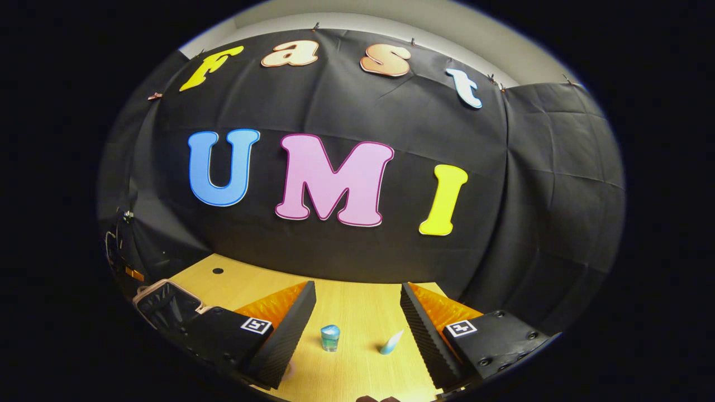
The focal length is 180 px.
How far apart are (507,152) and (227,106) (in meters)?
1.290

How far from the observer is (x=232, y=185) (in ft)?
1.723

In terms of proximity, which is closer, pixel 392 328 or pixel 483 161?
pixel 392 328

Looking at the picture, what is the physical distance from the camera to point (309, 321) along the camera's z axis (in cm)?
44.5

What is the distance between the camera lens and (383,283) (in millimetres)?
728

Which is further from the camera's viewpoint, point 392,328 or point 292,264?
point 292,264

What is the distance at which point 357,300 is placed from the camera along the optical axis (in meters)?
0.598

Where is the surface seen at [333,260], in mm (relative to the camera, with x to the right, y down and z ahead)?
(-99, 244, 668)

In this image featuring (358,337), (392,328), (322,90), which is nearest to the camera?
(358,337)

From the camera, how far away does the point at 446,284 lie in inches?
29.73

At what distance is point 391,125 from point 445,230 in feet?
1.674

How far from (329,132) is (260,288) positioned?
2.311 ft

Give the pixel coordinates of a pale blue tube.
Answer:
(391, 342)

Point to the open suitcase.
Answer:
[167, 304]

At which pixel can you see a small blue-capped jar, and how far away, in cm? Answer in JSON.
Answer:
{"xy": [330, 338], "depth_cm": 29.2}

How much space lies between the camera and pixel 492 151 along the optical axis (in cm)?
63.0

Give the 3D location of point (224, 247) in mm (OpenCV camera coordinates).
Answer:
(-619, 217, 637)

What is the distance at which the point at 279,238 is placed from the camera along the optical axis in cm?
61.8

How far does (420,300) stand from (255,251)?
733mm

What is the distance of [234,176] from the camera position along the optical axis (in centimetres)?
51.8
